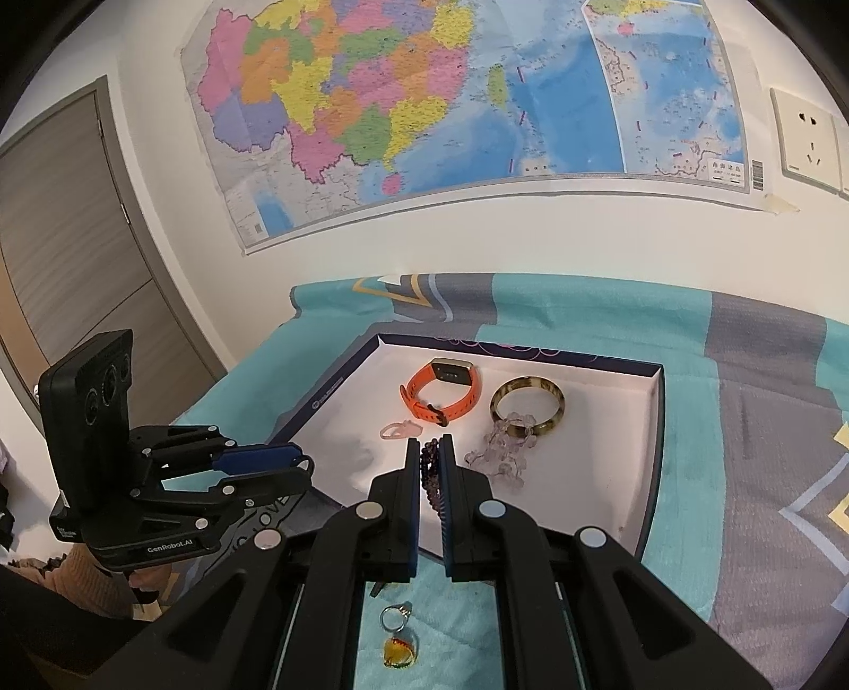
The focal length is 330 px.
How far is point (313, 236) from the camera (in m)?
0.511
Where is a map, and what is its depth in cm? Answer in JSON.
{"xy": [328, 109], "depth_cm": 32.4}
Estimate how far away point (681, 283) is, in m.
0.251
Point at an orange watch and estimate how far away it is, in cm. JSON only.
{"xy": [461, 372], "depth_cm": 29.2}
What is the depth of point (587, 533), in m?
0.065
